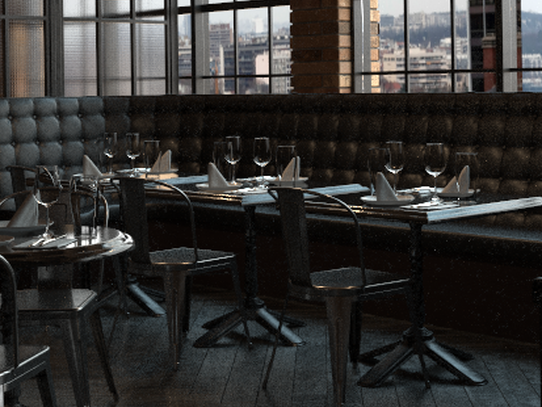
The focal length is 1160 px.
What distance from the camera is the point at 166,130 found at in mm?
8178

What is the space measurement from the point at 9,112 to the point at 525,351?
3851mm

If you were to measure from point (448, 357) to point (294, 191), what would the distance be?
106 centimetres

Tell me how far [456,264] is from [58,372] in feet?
6.70

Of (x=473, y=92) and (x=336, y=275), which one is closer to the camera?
(x=336, y=275)

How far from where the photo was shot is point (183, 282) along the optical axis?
5388 mm

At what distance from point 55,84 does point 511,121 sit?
11.7 ft

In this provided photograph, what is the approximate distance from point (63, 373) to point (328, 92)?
10.5 feet

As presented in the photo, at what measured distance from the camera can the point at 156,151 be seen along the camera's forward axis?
6463 mm

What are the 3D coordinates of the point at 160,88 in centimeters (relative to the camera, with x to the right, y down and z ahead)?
(-85, -89, 903)

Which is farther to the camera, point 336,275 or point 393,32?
point 393,32

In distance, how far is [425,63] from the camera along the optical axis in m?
7.44

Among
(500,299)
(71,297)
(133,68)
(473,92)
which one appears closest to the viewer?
(71,297)

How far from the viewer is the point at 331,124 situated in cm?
729

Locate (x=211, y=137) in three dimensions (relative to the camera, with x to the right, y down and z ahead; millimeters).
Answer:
(-408, -461, 8079)

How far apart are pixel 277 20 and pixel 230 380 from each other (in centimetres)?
392

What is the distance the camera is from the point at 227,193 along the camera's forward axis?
5519mm

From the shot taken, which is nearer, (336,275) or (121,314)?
(336,275)

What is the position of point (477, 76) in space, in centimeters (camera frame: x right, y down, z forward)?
(128, -78, 715)

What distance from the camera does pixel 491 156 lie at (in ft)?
20.8

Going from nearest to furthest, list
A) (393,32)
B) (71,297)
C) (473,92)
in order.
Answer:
(71,297), (473,92), (393,32)

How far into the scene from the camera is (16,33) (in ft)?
26.7

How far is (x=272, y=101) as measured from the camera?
771cm
